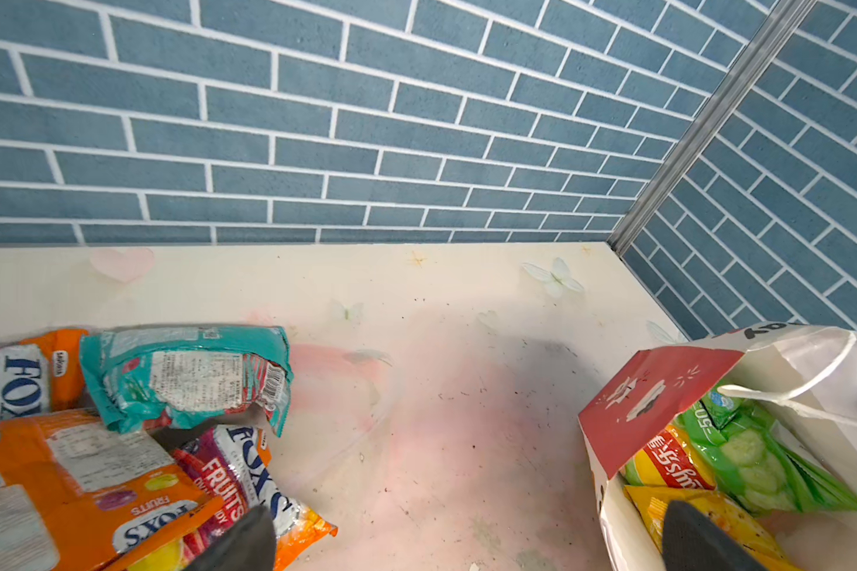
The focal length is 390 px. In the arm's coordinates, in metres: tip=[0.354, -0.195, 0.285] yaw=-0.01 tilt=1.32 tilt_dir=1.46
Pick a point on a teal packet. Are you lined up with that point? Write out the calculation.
Teal packet: at (167, 375)
Where the gripper would land if lowered straight down: below the picture
Gap right in the picture ≈ -0.151 m
Gap up in the picture ≈ 0.145 m
Picture right, in the arm's axes = (cos(yaw), sin(yaw)) = (cos(-0.01), sin(-0.01)) = (1.000, -0.010)
Picture up, in the arm's axes = (-sin(yaw), cos(yaw)) = (0.010, 1.000)
Move = gap right × picture right + gap up × picture up = -0.151 × (1.000, -0.010) + 0.145 × (0.010, 1.000) = (-0.150, 0.147) m
New position = tip + move = (0.354, -0.195) + (-0.150, 0.147) = (0.204, -0.048) m
Distance to move = √((-0.150)² + 0.147²) = 0.210 m
Lined up (within 0.02 m)? 0.210 ≥ 0.02, so no
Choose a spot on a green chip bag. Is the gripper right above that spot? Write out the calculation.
Green chip bag: at (771, 481)
Where the gripper would land if lowered straight down: below the picture
Gap right in the picture ≈ 0.280 m
Gap up in the picture ≈ 0.088 m
Picture right, in the arm's axes = (cos(yaw), sin(yaw)) = (cos(-0.01), sin(-0.01)) = (1.000, -0.010)
Picture up, in the arm's axes = (-sin(yaw), cos(yaw)) = (0.010, 1.000)
Move = gap right × picture right + gap up × picture up = 0.280 × (1.000, -0.010) + 0.088 × (0.010, 1.000) = (0.281, 0.085) m
New position = tip + move = (0.354, -0.195) + (0.281, 0.085) = (0.635, -0.110) m
Distance to move = √(0.281² + 0.085²) = 0.294 m
Lined up (within 0.02 m)? 0.294 ≥ 0.02, so no
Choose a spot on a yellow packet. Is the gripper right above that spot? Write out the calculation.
Yellow packet: at (651, 500)
Where the gripper would land if lowered straight down: below the picture
Gap right in the picture ≈ 0.216 m
Gap up in the picture ≈ 0.087 m
Picture right, in the arm's axes = (cos(yaw), sin(yaw)) = (cos(-0.01), sin(-0.01)) = (1.000, -0.010)
Picture up, in the arm's axes = (-sin(yaw), cos(yaw)) = (0.010, 1.000)
Move = gap right × picture right + gap up × picture up = 0.216 × (1.000, -0.010) + 0.087 × (0.010, 1.000) = (0.217, 0.085) m
New position = tip + move = (0.354, -0.195) + (0.217, 0.085) = (0.571, -0.110) m
Distance to move = √(0.217² + 0.085²) = 0.233 m
Lined up (within 0.02 m)? 0.233 ≥ 0.02, so no
